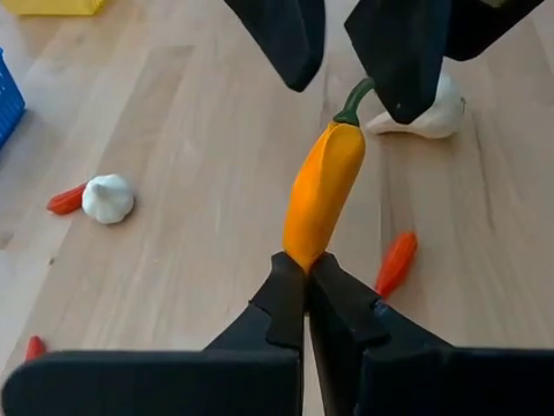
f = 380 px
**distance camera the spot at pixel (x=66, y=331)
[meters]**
0.240 meters.

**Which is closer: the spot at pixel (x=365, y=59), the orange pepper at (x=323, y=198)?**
The orange pepper at (x=323, y=198).

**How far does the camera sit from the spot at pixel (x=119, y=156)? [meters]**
0.320 meters.

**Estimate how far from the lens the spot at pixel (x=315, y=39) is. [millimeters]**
93 millimeters.

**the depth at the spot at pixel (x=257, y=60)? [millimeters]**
370 millimeters.

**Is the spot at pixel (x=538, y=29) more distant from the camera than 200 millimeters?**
Yes.

